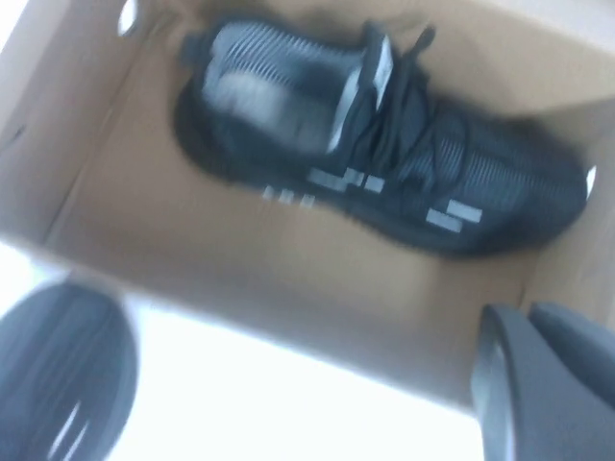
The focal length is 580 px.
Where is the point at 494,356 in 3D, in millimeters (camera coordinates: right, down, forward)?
(35, 21, 108)

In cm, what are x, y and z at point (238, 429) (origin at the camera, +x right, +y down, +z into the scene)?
(-4.0, 11.2, 35.0)

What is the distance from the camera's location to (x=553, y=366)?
9.1 centimetres

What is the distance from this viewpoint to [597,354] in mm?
95

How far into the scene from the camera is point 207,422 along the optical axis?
1.147 ft

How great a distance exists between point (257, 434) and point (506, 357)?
0.276 meters

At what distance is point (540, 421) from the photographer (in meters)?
0.078

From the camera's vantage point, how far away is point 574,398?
0.273 ft

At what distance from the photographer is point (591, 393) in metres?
0.087

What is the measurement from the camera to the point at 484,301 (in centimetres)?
36.6

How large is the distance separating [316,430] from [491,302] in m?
0.134

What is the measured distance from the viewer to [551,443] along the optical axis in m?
0.072

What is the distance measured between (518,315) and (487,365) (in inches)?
0.47

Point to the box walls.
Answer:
[240, 259]

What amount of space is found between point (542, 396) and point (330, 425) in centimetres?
28.4
